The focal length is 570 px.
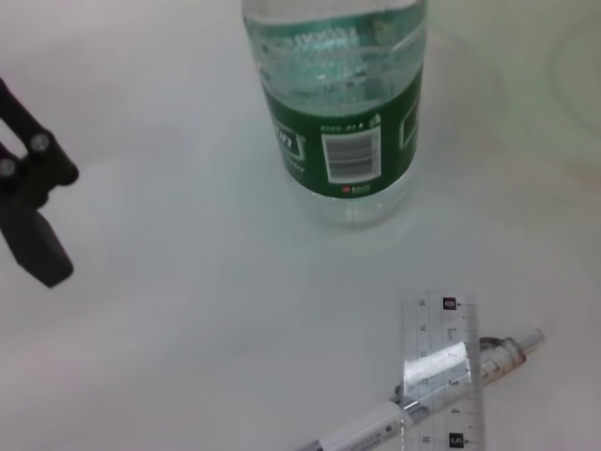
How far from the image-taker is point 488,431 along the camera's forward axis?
0.693ft

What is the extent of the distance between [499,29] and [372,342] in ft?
0.608

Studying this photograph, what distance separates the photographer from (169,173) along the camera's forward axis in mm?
287

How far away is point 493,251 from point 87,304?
180 mm

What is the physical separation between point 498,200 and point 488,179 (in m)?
0.012

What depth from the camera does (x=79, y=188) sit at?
0.288 metres

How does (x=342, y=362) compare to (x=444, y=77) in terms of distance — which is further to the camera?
(x=444, y=77)

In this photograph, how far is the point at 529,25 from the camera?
0.303 m

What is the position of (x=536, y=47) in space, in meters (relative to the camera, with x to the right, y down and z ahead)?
(0.118, -0.092, 0.295)

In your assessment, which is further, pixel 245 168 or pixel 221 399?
pixel 245 168

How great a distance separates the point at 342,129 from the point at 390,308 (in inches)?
3.29

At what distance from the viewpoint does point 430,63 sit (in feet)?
0.992

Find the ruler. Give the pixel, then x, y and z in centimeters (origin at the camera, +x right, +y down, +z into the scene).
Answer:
(441, 375), at (5.1, 5.6, 21.6)

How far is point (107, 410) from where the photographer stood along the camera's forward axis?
23.1 centimetres

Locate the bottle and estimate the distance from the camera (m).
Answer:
[338,103], 0.187 m

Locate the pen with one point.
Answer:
(377,427)

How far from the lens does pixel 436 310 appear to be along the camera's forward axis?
235 millimetres

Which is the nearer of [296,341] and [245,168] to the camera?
[296,341]

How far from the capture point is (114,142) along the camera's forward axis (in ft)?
0.986

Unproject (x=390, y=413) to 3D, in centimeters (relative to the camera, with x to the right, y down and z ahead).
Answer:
(3.1, 6.9, 21.0)
